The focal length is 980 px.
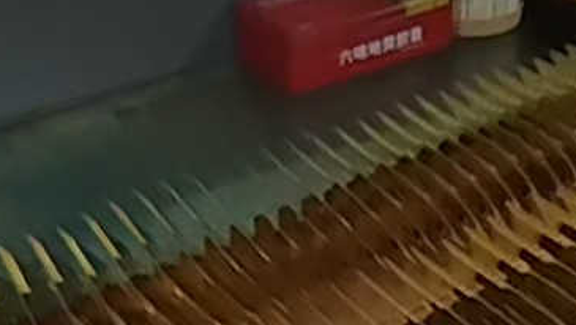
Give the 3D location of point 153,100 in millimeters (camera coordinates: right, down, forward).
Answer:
(-109, -51, 797)

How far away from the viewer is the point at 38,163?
70.6 cm

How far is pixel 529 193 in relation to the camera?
504 mm

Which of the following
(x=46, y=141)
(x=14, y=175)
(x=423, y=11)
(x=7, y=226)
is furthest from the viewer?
(x=423, y=11)

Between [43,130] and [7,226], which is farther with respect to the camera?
[43,130]

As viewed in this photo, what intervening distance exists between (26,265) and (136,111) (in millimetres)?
242

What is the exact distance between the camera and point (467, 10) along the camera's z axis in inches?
34.37

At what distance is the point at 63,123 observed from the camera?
30.50 inches

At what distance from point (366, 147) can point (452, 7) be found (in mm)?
229

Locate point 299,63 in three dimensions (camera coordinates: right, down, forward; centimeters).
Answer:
(0.9, -7.9, 78.2)

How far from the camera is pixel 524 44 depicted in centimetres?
90.8

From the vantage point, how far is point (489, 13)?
0.875 meters

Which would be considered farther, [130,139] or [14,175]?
[130,139]

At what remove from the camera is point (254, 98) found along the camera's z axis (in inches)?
34.18

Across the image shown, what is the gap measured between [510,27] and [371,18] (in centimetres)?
15.6

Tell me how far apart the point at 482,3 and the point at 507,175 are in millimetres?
401

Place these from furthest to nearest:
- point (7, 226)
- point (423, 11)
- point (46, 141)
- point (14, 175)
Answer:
point (423, 11) → point (46, 141) → point (14, 175) → point (7, 226)

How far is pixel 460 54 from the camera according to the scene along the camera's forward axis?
2.903 feet

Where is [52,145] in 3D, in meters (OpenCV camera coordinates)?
(-0.177, -0.013, 0.743)

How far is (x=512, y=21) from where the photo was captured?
0.893 metres

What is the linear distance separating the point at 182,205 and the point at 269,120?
10.18 inches

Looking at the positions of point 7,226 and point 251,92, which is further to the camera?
point 251,92

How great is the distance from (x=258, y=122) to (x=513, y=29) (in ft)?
0.832
